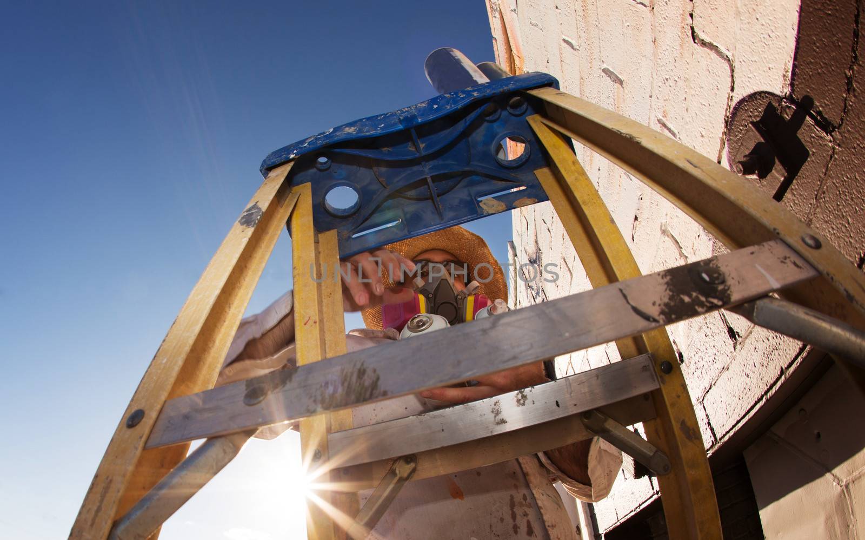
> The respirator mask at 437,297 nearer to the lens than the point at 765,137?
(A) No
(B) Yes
A
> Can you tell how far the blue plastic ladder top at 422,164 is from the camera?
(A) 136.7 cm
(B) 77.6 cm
B
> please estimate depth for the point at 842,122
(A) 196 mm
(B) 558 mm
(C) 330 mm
B
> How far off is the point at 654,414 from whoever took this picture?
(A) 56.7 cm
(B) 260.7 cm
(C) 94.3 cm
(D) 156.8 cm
A
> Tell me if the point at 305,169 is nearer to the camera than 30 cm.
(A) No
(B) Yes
A
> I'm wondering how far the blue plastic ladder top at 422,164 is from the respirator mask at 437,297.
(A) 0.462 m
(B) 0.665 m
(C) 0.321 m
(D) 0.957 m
C
